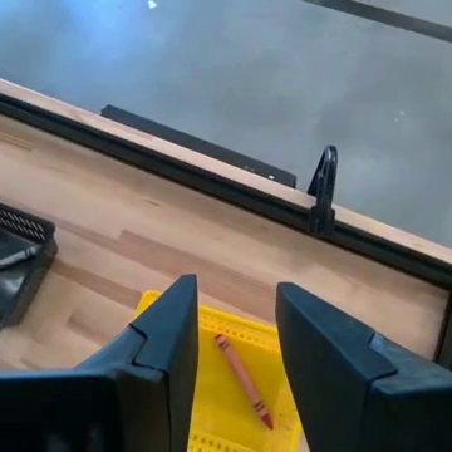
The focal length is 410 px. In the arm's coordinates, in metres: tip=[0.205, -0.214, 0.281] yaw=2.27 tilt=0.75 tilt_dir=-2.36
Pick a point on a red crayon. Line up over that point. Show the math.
Red crayon: at (222, 343)
Going straight down, the gripper lands at: (246, 365)
Error right in the image: about -0.022 m
Error up in the image: about 0.019 m
Image right, in the arm's axes = (cos(yaw), sin(yaw)) = (cos(2.27), sin(2.27)) = (-0.644, 0.765)
Image up, in the arm's axes = (-sin(yaw), cos(yaw)) = (-0.765, -0.644)
Move = error right * image right + error up * image up = -0.022 * (-0.644, 0.765) + 0.019 * (-0.765, -0.644) = (0.000, -0.029) m
Target = tip + move = (0.205, -0.214) + (0.000, -0.029) = (0.205, -0.243) m
Length of the move = sqrt(0.000^2 + (-0.029)^2) = 0.029 m
Already lined up (within 0.02 m)? 0.029 >= 0.02, so no
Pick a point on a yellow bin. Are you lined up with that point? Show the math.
Yellow bin: at (229, 428)
Going straight down, the gripper lands at: (246, 365)
Error right in the image: about -0.017 m
Error up in the image: about -0.053 m
Image right, in the arm's axes = (cos(yaw), sin(yaw)) = (cos(2.27), sin(2.27)) = (-0.644, 0.765)
Image up, in the arm's axes = (-sin(yaw), cos(yaw)) = (-0.765, -0.644)
Move = error right * image right + error up * image up = -0.017 * (-0.644, 0.765) + (-0.053) * (-0.765, -0.644) = (0.051, 0.021) m
Target = tip + move = (0.205, -0.214) + (0.051, 0.021) = (0.256, -0.193) m
Length of the move = sqrt(0.051^2 + 0.021^2) = 0.055 m
Lined up (within 0.02 m)? 0.055 >= 0.02, so no
